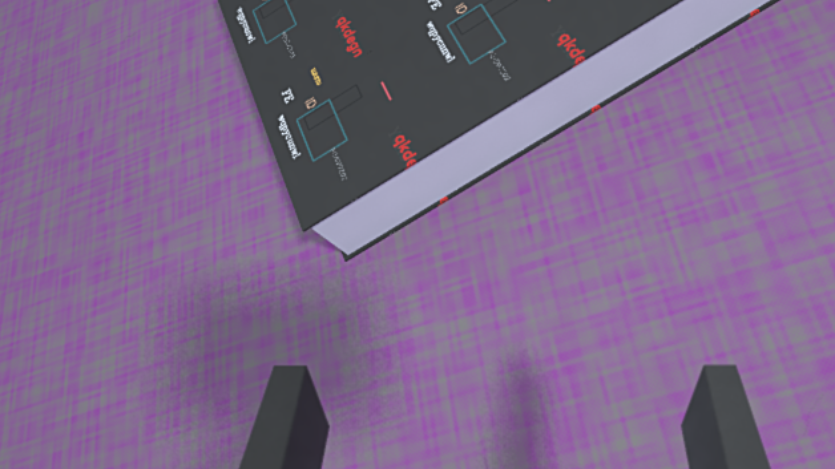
Input: How far must the end effector move forward until its tips are level with the book at (463, 56)? [centimeters]
Output: 14.7
Input: Side offset from my fingertips to the book at (463, 56)? [centimeters]
Output: left 1.5
Input: how far do I still have to push forward to be even with point (458, 396)
[centimeters]
Output: 5.5
Input: Compute the distance between the fingertips and point (669, 149). [centimeters]
Output: 13.9
Input: Please say if point (585, 464) is on the left or right of the tool.
Output: right
Input: Give me the side offset to point (458, 396), measured from the fingertips. [centimeters]
Output: left 1.6
